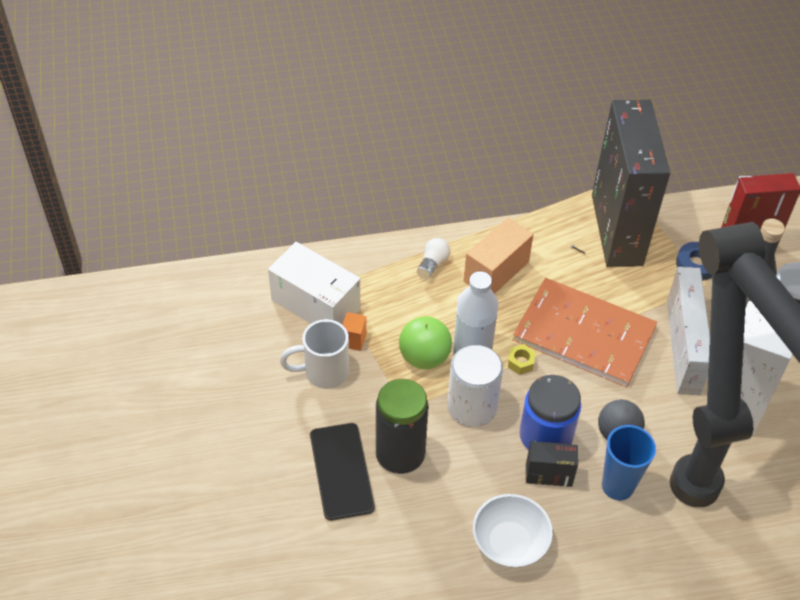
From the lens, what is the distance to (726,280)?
1.373 meters

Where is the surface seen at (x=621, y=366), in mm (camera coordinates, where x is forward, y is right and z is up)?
(1727, 335, -101)

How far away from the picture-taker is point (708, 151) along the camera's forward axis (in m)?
3.358

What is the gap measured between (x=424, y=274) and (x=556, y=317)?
0.723ft

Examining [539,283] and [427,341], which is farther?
[539,283]

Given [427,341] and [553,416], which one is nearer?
[553,416]

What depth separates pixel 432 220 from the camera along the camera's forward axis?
3169mm

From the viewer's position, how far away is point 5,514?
1.574m

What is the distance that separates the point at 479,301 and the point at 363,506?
1.088 ft

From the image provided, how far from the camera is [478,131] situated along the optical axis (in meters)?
3.394

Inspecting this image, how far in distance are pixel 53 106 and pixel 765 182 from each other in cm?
234.1

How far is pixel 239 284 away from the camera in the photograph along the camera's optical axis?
1.833m

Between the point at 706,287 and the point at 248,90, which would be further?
the point at 248,90

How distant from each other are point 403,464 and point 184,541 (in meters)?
0.317

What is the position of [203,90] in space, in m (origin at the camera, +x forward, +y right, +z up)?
(3.484, -0.600, 0.639)

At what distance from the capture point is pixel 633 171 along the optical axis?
1699 mm

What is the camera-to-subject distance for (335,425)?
166.3 cm
